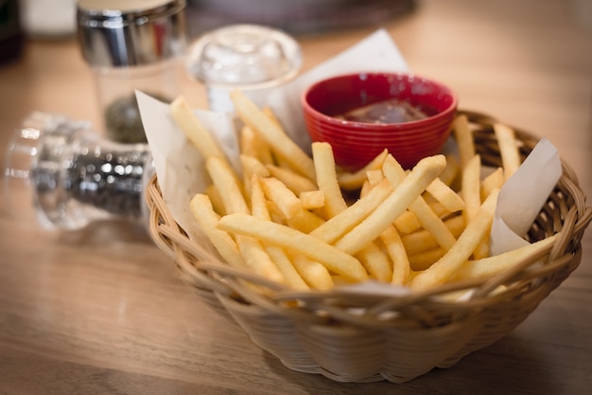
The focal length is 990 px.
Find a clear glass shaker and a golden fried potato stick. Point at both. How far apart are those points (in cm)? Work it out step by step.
Clear glass shaker: pixel (242, 62), depth ~ 59.7 cm
Golden fried potato stick: pixel (295, 243), depth ~ 41.8 cm
Offset in the image plane ~ 10.6 cm
Depth offset = 59.7 - 41.8 = 17.9 cm
Total distance = sqrt(offset in the image plane**2 + depth offset**2) = sqrt(10.6**2 + 17.9**2) = 20.8 cm
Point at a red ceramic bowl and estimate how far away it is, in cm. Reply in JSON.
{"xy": [379, 134], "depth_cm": 48.7}
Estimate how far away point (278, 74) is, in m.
0.610
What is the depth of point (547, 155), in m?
0.451
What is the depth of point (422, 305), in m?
0.384
